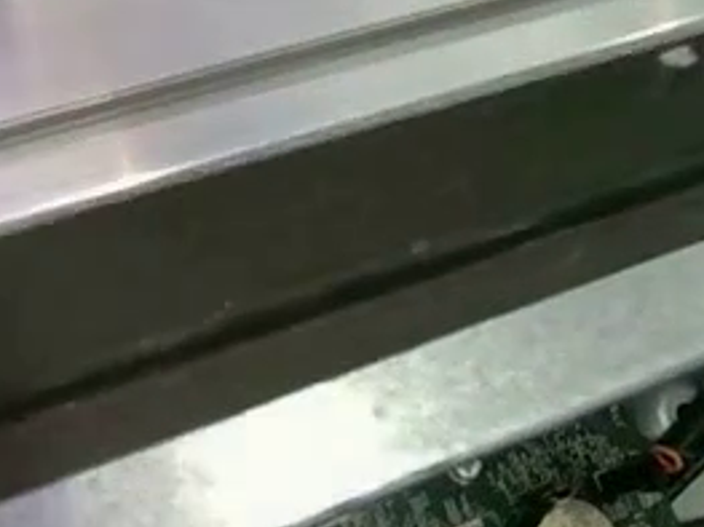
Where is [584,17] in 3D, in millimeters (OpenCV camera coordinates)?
(58, -62, 295)

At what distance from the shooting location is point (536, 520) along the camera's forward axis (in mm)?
222

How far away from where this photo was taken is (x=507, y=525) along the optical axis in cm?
22.5

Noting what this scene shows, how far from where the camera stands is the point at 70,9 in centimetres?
24.5

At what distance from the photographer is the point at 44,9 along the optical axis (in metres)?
0.242

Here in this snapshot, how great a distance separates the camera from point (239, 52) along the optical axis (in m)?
0.257

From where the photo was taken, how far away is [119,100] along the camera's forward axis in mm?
240

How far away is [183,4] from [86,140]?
0.145ft

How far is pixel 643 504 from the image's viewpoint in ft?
0.785

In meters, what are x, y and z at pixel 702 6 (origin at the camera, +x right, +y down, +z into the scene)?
(0.090, -0.067, 0.309)

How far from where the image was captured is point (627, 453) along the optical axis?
242 mm

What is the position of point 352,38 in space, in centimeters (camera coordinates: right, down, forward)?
(-0.1, -5.4, 26.8)

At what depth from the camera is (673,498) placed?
10.14 inches
